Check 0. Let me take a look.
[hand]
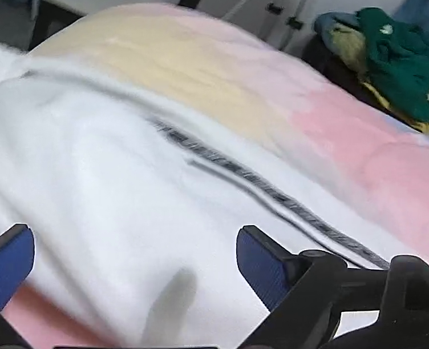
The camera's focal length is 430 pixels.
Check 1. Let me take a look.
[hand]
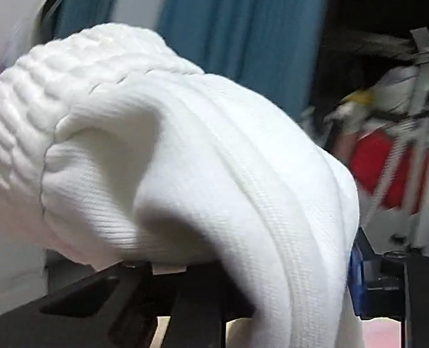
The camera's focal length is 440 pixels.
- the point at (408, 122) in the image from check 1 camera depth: 127 cm
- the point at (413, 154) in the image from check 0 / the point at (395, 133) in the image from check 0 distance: 5 cm
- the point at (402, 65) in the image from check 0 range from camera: 150 cm
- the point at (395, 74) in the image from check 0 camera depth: 147 cm
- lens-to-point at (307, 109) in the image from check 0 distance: 63 cm
